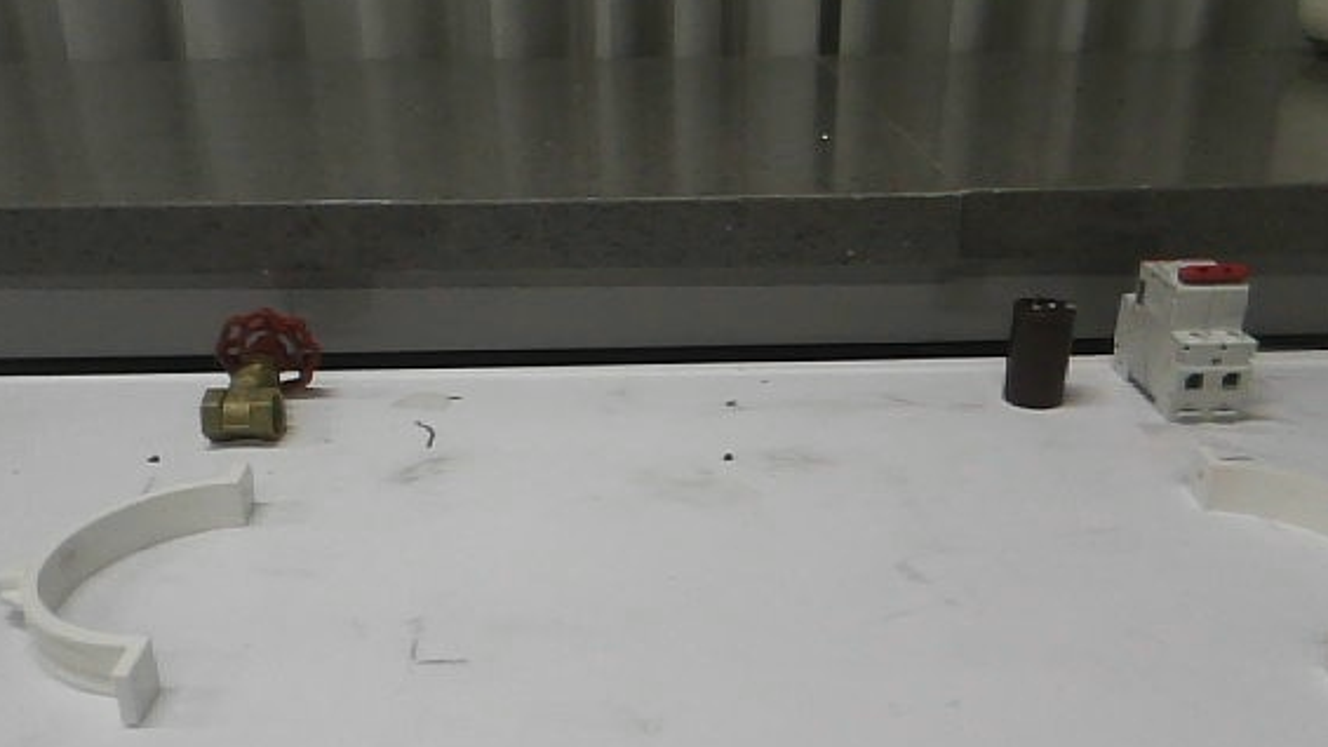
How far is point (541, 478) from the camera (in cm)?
53.7
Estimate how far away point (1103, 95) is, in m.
1.320
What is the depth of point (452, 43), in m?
1.290
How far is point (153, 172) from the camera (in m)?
1.277
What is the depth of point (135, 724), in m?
0.371
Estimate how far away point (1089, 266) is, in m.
0.639
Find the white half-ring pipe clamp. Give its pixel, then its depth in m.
(76, 649), 0.387 m
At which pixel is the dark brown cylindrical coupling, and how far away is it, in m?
(1037, 330), 0.576 m
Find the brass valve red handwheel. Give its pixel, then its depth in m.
(266, 351), 0.600 m
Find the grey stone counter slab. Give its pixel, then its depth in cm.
(24, 167), 128.4 cm
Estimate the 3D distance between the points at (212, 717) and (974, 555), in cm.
28.9
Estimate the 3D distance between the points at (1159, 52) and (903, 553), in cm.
102.6
